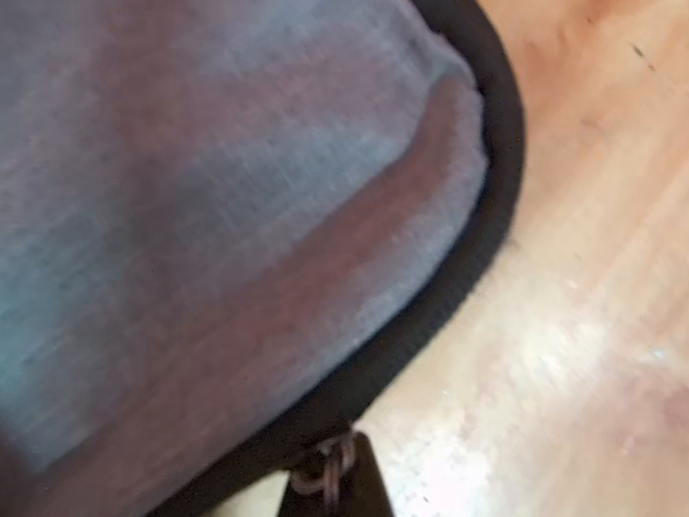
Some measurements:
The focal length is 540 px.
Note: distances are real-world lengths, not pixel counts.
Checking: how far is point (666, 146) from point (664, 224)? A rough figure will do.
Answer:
~19 millimetres
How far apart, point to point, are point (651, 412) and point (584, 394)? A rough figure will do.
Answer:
~17 millimetres
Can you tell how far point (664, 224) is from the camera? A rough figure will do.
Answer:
~141 millimetres
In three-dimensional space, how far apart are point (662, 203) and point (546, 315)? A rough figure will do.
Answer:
~40 millimetres
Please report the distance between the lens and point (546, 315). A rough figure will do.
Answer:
~146 millimetres
